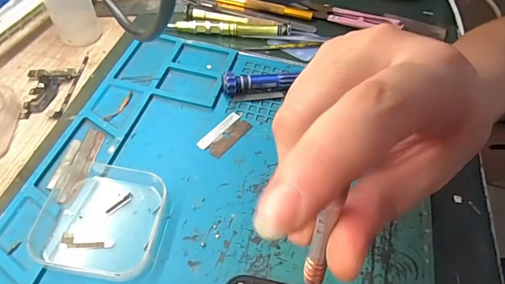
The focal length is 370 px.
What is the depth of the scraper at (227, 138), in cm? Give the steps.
Opposite edges: (201, 149), (240, 114)
True size parallel to the image plane ~ 3.7 cm
Size in the image = sqrt((240 - 201)**2 + (149 - 114)**2) = 52 px
Depth = focal length * true size / size in the image = 370 * 3.7 / 52 = 26.3 cm
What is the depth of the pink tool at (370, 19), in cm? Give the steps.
Opposite edges: (330, 14), (402, 27)
True size parallel to the image plane ~ 7.0 cm
Size in the image = sqrt((402 - 330)**2 + (27 - 14)**2) = 73 px
Depth = focal length * true size / size in the image = 370 * 7.0 / 73 = 35.5 cm
